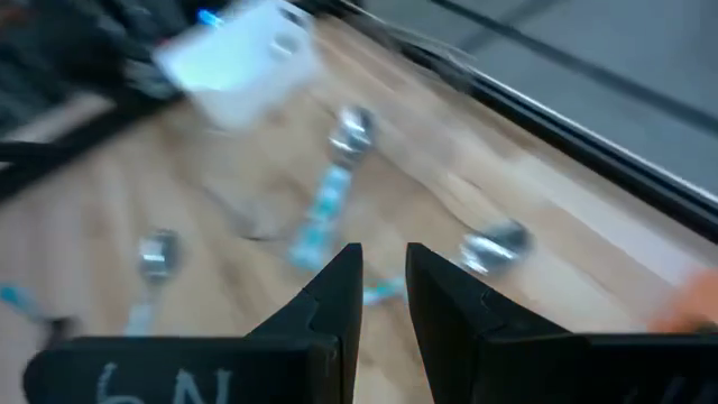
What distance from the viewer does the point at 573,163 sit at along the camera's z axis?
0.357 metres

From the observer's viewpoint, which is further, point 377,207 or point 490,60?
point 490,60

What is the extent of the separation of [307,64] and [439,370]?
20.29 inches

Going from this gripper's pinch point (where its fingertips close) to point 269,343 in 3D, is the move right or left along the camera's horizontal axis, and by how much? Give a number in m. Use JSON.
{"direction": "left", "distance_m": 0.019}

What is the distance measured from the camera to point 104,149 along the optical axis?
0.571 meters

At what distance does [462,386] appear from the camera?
0.068 meters

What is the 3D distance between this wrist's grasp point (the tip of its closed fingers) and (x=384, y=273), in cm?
23.7

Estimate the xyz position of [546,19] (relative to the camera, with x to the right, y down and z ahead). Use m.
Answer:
(0.953, -0.897, 1.814)

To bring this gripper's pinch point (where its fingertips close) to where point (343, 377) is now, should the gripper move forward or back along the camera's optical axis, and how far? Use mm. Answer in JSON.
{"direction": "back", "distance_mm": 52}

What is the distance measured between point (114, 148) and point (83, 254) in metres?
0.193

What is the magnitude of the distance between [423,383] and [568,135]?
27.3 cm

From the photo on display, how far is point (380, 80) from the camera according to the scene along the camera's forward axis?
1.654 feet

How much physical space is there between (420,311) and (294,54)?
1.592 ft

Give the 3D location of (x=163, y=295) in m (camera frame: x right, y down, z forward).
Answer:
(-0.205, 0.103, 0.384)

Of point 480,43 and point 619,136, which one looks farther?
point 480,43

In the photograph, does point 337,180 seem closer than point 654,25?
Yes

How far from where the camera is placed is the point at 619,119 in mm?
1381

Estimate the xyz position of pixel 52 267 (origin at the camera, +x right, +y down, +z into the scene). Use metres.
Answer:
(-0.378, 0.086, 0.448)

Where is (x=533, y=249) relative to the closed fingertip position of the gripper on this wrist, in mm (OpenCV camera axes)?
(144, 26, 210)

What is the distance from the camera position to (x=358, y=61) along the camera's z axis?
0.541 metres

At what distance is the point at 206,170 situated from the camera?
482 millimetres

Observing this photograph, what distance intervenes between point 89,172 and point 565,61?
1813 millimetres

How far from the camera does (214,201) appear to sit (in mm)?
446

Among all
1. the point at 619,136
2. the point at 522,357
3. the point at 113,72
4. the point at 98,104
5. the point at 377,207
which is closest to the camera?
the point at 522,357

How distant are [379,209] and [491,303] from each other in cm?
31.3

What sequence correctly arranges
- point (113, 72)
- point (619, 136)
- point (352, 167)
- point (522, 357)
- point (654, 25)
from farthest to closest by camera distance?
point (654, 25) → point (619, 136) → point (113, 72) → point (352, 167) → point (522, 357)

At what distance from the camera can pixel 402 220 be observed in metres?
0.369
